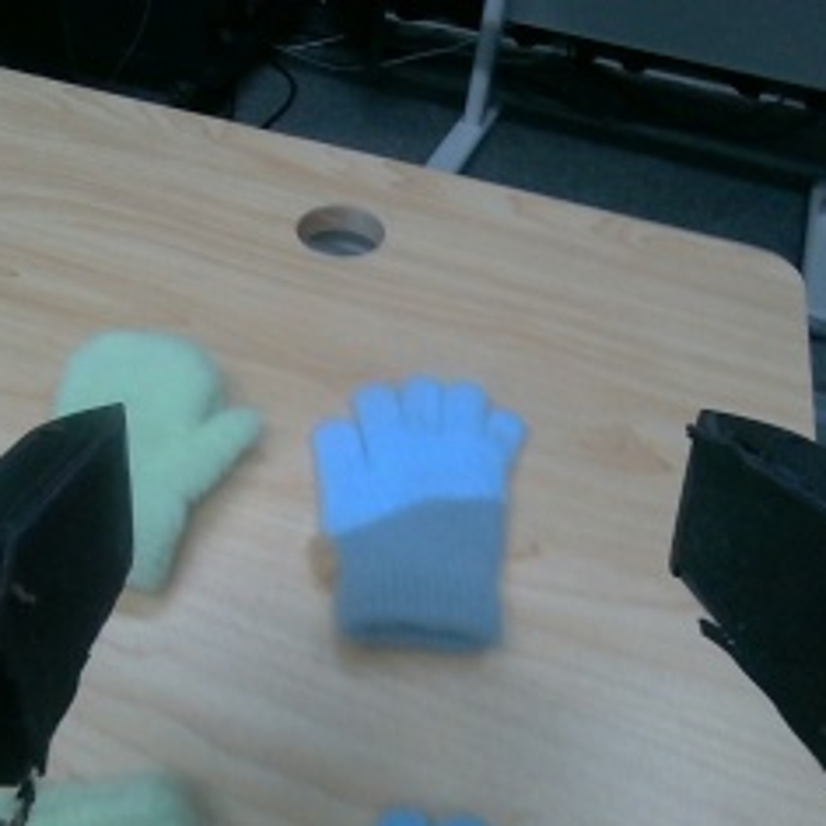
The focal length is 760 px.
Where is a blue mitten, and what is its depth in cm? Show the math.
Position in the image: (414, 463)
Edges: (321, 503), (505, 521)
Apparent size = √((505 − 321)² + (521 − 503)²) = 185 px
Actual size ≈ 7.1 cm
Distance = focal length × actual size / apparent size = 760 × 7.1 / 185 = 29.2 cm
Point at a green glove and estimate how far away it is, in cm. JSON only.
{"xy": [152, 372], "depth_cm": 31.3}
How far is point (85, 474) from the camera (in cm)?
8.0
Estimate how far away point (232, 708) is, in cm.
25.0
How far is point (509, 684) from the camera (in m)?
0.261
